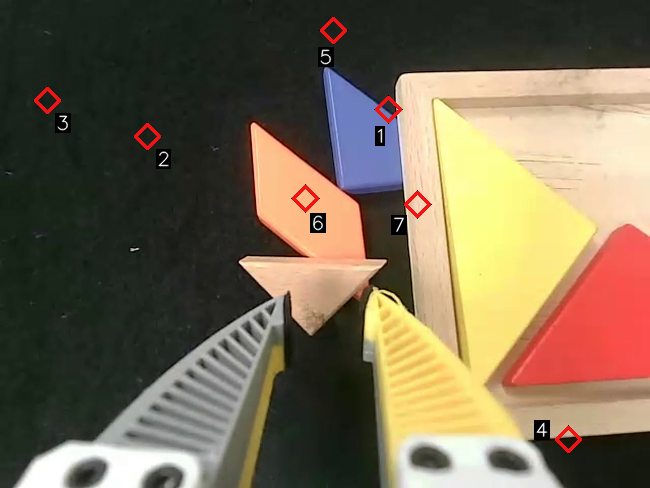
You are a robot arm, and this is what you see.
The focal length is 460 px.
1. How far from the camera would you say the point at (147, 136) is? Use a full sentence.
The range from the camera to the point at (147, 136) is 17.1 cm.
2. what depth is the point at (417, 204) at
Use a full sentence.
The camera sees the point at (417, 204) at a depth of 15.6 cm.
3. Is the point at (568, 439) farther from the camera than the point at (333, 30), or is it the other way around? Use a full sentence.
Of the point at (568, 439) and the point at (333, 30), the more distant from the viewpoint is the point at (333, 30).
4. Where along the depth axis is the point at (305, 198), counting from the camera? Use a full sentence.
Measured from the camera, the point at (305, 198) is 15.8 cm away.
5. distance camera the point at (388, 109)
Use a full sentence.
The distance from the camera to the point at (388, 109) comes out to 17.3 cm.
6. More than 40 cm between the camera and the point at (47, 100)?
No
